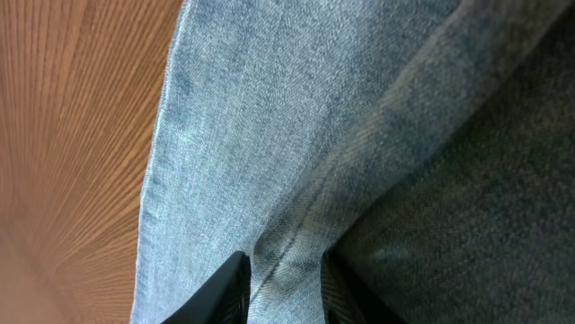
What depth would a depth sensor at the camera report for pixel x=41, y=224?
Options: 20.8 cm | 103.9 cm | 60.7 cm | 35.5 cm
35.5 cm
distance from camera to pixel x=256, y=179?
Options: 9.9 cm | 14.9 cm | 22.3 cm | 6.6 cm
9.9 cm
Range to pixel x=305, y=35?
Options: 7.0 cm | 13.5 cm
7.0 cm
